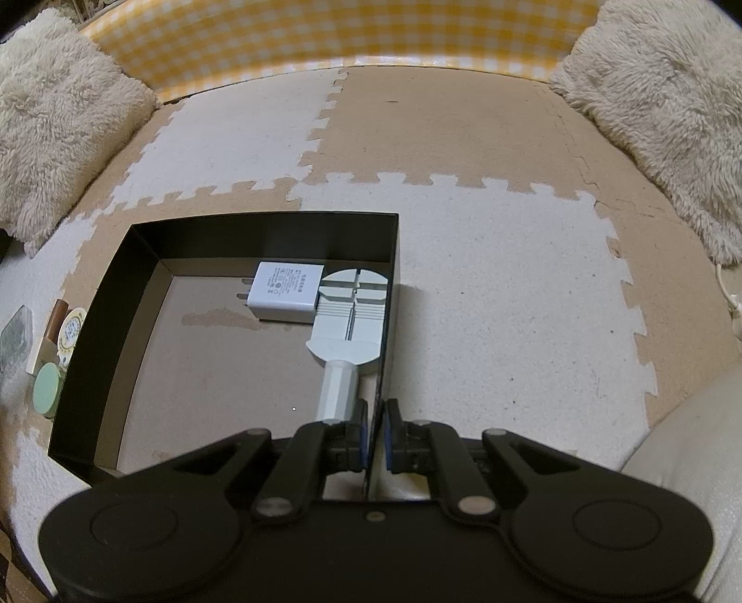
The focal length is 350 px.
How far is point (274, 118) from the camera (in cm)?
36.2
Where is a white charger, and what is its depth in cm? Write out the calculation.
Location: (284, 290)
Edge pixels: (282, 321), (287, 262)
Apparent size = sqrt((287 - 282)^2 + (321 - 262)^2) = 59 px
True size: about 3.9 cm
Distance from the camera = focal length * true size / apparent size = 350 * 3.9 / 59 = 23.1 cm
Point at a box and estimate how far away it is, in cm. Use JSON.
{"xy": [174, 363], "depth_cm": 21.8}
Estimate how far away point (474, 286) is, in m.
0.234
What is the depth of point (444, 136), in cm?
31.7
